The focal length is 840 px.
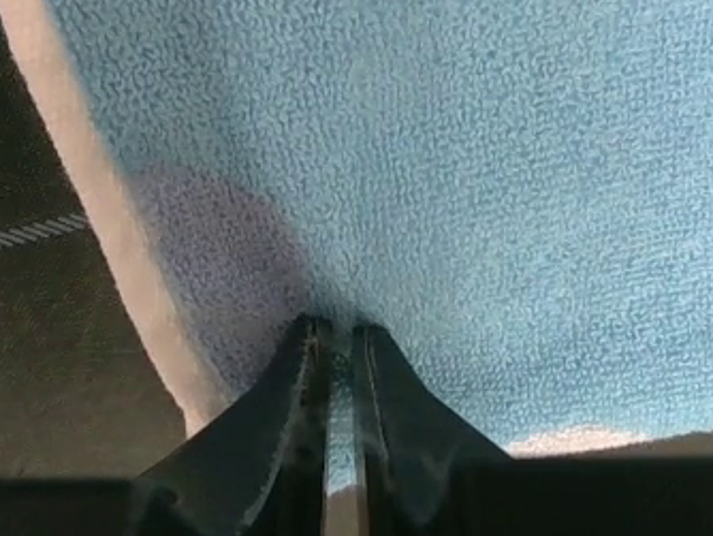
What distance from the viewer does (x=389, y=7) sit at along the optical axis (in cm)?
11.2

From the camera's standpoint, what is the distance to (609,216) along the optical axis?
0.133 metres

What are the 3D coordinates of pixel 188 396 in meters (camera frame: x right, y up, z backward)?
(-0.028, -0.022, -0.143)

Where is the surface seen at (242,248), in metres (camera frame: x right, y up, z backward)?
(-0.017, 0.003, -0.129)

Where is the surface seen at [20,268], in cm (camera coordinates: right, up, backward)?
(-5.7, 0.0, -14.1)

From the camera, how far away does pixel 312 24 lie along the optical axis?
0.369 feet

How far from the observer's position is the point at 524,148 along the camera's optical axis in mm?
125

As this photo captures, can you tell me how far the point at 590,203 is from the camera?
0.430 feet

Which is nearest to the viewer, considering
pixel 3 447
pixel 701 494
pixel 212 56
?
pixel 701 494

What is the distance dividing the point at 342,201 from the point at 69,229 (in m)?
0.047

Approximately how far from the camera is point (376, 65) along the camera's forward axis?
0.381 feet

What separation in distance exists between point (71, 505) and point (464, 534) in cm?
1.7

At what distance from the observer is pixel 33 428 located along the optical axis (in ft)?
0.521

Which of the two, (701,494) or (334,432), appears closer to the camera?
(701,494)

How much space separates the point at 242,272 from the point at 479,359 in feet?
0.144

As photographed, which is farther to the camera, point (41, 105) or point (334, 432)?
point (334, 432)

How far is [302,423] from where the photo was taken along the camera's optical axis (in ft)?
0.322

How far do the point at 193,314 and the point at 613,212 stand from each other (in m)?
0.069

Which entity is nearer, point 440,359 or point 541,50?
point 541,50

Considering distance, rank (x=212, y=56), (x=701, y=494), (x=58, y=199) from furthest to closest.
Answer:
(x=58, y=199) → (x=212, y=56) → (x=701, y=494)

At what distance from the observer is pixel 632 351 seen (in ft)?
0.481

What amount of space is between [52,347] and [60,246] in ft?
0.068

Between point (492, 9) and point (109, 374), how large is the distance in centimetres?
9.4
